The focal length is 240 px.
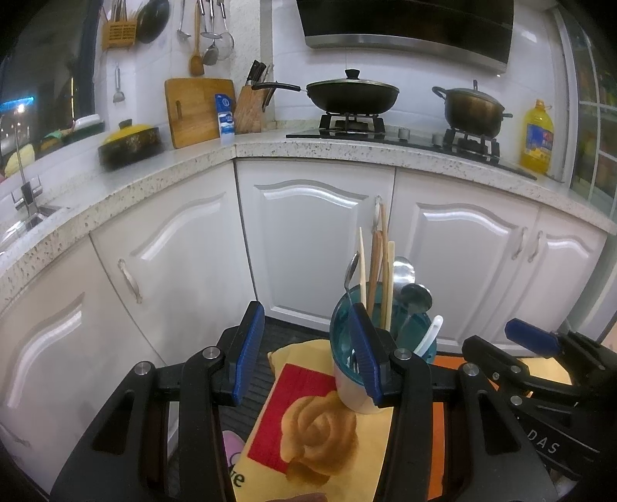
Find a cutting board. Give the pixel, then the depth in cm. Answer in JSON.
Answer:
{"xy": [194, 109], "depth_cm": 70.9}

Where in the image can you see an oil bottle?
[537,136]

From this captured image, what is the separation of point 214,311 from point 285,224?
1.136ft

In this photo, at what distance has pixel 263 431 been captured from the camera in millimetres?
241

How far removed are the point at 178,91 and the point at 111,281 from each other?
2.278ft

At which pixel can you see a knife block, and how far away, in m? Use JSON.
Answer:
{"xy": [251, 108], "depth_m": 0.839}

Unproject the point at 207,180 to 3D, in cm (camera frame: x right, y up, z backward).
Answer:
(-24.9, 18.6, -55.2)

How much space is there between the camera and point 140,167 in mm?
479

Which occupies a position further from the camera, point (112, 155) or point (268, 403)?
point (112, 155)

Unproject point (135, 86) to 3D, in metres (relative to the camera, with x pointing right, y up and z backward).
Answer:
(-0.704, 0.691, -0.612)

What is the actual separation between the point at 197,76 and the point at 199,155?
54.8cm

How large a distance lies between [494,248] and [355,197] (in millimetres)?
427

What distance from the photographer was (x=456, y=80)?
2.238ft

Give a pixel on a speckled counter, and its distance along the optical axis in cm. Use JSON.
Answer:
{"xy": [309, 148], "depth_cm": 53.6}

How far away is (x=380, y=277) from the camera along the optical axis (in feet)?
0.87

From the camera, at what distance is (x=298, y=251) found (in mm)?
743

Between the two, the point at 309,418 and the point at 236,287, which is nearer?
the point at 309,418

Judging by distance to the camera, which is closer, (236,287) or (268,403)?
(268,403)

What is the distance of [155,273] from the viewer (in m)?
0.44

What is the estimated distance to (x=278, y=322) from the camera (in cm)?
100.4

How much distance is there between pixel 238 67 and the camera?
83.0cm

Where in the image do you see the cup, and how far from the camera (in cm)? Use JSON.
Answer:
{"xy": [350, 393], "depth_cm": 23.3}

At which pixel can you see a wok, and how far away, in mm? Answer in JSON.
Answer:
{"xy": [353, 94], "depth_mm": 593}
